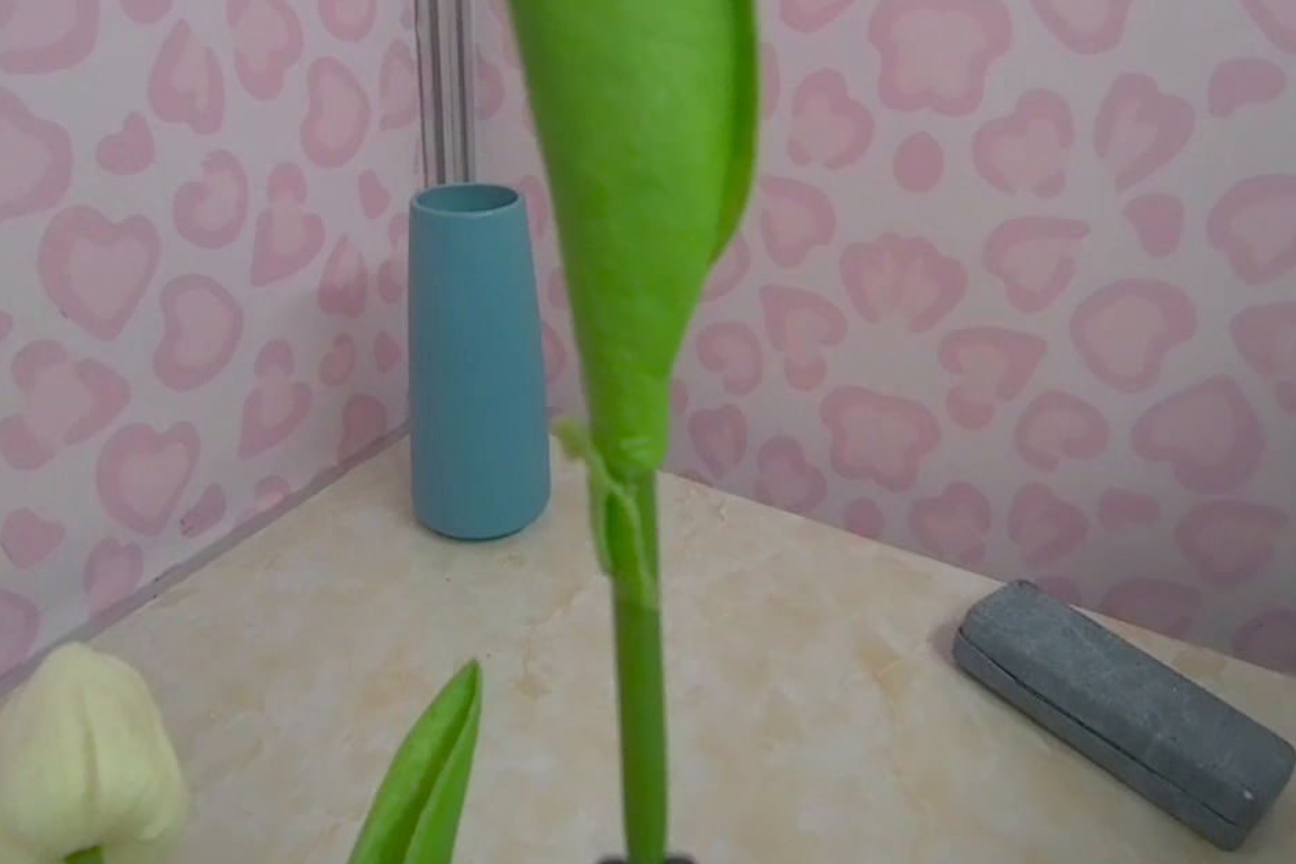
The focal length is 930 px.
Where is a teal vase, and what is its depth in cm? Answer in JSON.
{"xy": [475, 335], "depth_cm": 58.2}
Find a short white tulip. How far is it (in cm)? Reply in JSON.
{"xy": [81, 783], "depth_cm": 15.4}
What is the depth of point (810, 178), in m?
0.667
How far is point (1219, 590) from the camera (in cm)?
63.2
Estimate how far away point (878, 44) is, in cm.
61.5
